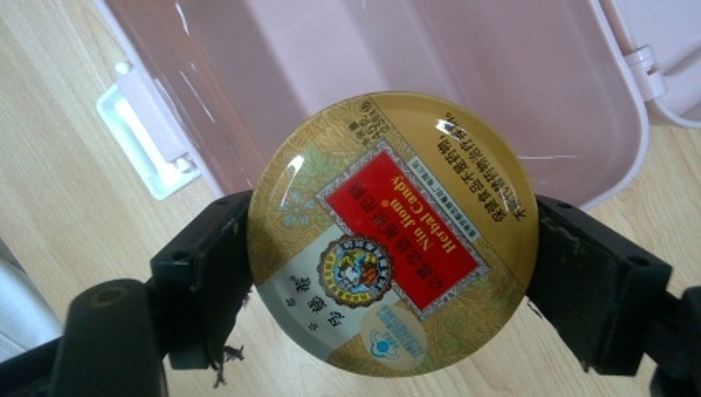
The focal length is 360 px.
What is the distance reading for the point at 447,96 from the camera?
0.831 ft

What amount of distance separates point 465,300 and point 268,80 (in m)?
0.205

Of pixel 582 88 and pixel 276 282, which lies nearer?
pixel 276 282

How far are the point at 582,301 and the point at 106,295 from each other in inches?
3.60

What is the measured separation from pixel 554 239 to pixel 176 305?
8.0 cm

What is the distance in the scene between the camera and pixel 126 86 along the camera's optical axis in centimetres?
11.8

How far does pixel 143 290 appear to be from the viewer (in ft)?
0.212

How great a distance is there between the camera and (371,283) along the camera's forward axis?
0.273 ft

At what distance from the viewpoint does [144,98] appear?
0.119m

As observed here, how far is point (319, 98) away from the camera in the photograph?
24.6 cm

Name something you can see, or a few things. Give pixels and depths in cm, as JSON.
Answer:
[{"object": "pink plastic box", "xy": [462, 75], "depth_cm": 23.7}, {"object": "round glossy gold candy tin", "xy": [394, 232], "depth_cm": 8.2}]

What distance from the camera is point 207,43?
23.4cm

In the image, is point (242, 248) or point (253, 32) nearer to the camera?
point (242, 248)

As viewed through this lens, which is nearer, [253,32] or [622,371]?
[622,371]

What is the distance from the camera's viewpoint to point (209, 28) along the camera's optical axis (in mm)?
233

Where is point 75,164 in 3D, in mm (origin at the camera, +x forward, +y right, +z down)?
(237, -183, -22)

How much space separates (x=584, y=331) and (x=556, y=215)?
0.025 metres

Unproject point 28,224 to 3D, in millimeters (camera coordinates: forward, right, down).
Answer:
(238, -214, 17)
